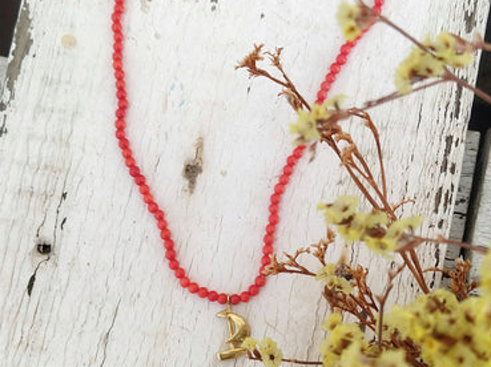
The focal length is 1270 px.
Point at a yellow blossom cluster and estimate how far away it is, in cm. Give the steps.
Location: (369, 225)
Opposite edges: (320, 209), (407, 238)
Size in the image = sqrt((407 - 320)^2 + (238 - 209)^2) = 92 px
Real size: about 2.2 cm
Distance = focal length * real size / size in the image = 1270 * 2.2 / 92 = 30.4 cm
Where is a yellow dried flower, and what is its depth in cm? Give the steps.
Location: (431, 60)
Opposite edges: (394, 80), (466, 43)
Size in the image = sqrt((466 - 394)^2 + (80 - 43)^2) = 81 px
Real size: about 1.9 cm
Distance = focal length * real size / size in the image = 1270 * 1.9 / 81 = 29.8 cm
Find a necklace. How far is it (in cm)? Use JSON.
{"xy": [117, 24], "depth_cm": 43.0}
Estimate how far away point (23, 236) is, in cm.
42.7
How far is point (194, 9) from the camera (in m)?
0.432
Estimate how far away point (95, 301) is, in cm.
42.3
